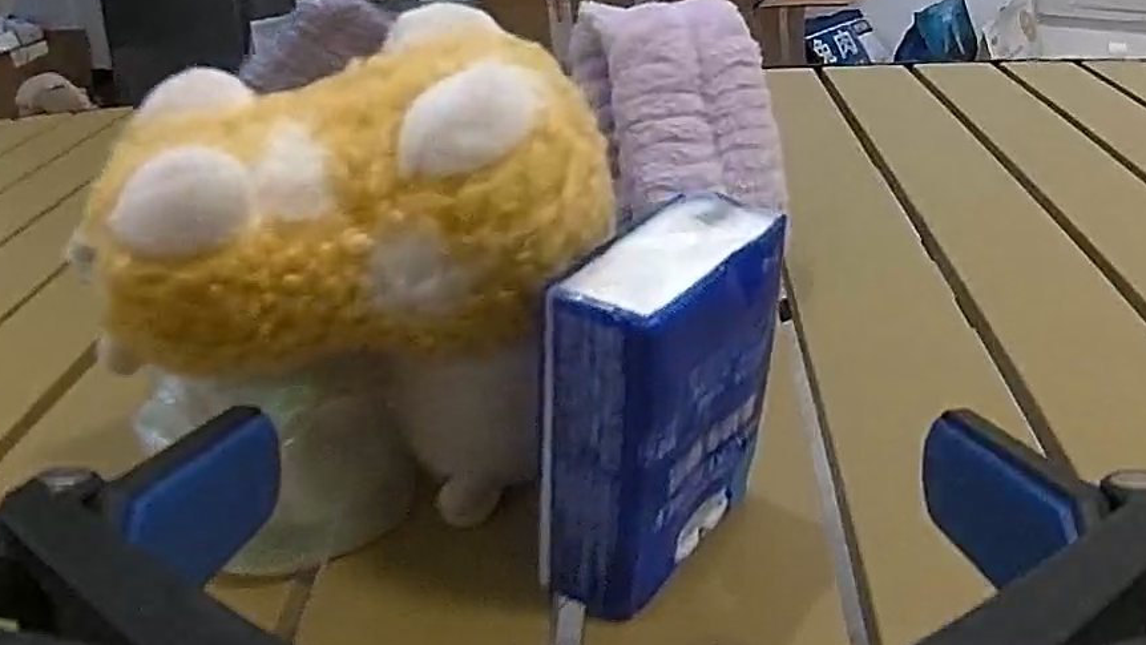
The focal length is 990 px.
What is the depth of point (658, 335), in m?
0.16
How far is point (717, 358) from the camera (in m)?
0.18
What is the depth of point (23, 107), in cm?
230.3
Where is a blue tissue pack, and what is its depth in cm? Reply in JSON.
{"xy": [656, 338], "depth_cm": 16.3}
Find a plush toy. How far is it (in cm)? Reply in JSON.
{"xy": [398, 206], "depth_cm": 16.7}
